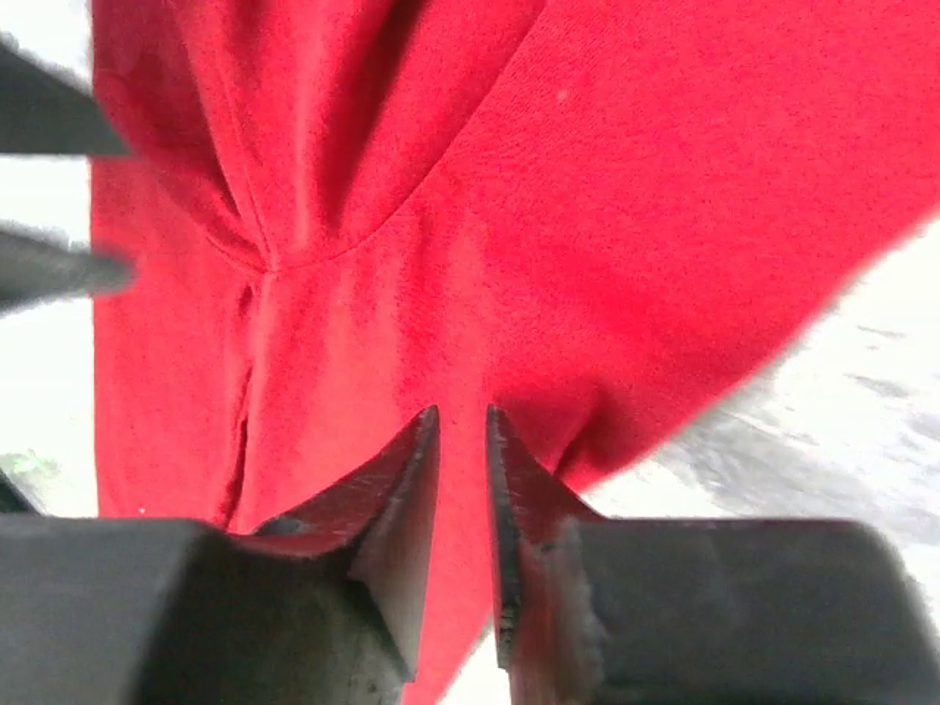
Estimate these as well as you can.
To be in line with the red cloth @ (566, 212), the fingertips should slide 2.5 cm to the right.
